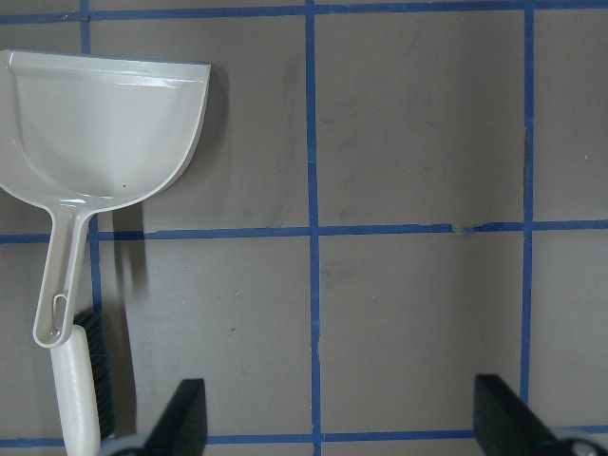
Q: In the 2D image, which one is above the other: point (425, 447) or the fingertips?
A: the fingertips
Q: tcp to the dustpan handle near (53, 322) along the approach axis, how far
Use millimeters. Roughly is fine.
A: 247
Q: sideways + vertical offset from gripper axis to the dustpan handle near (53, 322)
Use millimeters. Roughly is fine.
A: left: 249 and down: 53
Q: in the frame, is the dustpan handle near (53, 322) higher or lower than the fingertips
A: higher
